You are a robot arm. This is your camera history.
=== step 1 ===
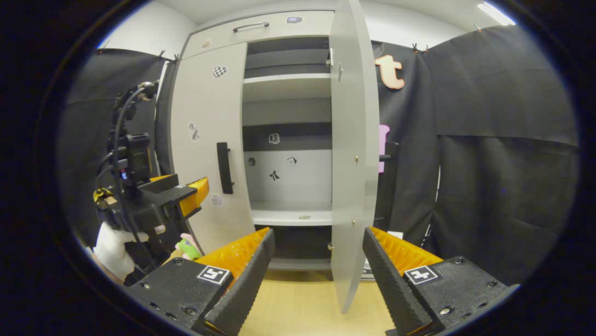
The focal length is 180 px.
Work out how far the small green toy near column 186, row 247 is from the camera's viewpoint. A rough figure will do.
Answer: 0.64 metres
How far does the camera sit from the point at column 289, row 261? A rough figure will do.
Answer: 0.67 metres
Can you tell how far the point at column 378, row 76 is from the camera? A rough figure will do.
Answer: 0.85 metres
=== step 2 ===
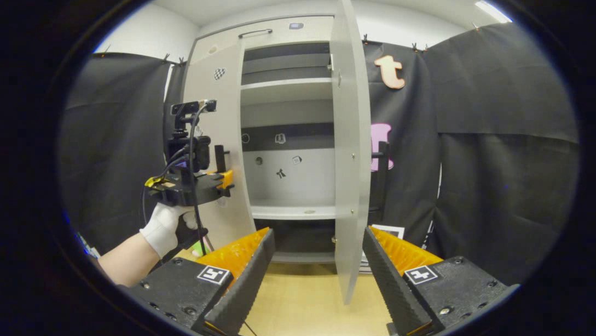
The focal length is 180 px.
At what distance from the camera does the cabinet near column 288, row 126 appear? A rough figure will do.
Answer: 0.74 metres
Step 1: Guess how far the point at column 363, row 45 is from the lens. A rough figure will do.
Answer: 0.14 metres
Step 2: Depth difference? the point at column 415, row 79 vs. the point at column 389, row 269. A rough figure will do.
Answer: 0.76 metres
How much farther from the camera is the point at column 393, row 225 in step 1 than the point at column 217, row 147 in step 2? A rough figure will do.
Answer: 0.55 metres
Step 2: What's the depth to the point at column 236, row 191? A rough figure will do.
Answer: 0.51 metres
